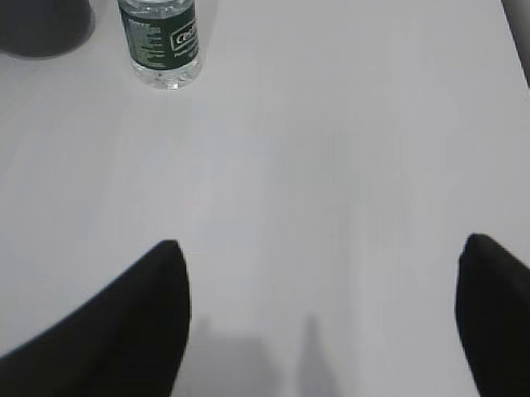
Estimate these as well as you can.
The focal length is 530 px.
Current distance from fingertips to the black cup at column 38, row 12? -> around 0.424 m
